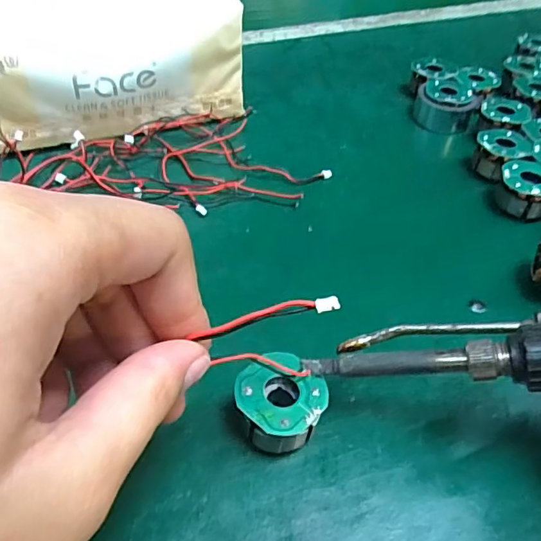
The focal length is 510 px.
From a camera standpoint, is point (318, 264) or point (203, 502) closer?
point (203, 502)

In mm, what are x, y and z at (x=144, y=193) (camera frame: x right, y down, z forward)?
(-69, -42, 277)

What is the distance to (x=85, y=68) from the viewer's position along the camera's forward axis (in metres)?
0.272

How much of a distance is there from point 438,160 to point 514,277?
0.102 m

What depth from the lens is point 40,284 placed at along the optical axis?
7.2 cm

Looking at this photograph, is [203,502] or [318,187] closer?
[203,502]

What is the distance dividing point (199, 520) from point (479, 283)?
16.8 centimetres

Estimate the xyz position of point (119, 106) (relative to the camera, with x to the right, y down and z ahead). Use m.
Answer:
(-0.087, -0.095, 0.293)

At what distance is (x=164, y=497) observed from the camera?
0.169 meters

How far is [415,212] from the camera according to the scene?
0.285 m

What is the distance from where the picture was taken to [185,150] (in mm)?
304

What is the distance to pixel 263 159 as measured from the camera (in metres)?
0.306

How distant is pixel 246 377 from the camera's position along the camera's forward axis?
0.589ft

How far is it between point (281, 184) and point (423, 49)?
0.237m

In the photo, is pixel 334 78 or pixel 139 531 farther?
pixel 334 78

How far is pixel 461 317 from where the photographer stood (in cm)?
23.4

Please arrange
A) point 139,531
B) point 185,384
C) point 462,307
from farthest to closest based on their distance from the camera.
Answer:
point 462,307, point 139,531, point 185,384

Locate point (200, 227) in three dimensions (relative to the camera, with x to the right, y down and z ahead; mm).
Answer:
(-36, -22, 262)

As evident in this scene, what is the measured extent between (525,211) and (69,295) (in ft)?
0.869

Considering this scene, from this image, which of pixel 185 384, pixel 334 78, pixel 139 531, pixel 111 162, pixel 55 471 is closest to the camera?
pixel 55 471

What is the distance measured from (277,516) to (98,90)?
0.234 m

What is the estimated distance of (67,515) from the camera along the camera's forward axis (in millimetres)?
78

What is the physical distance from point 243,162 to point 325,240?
0.077 metres
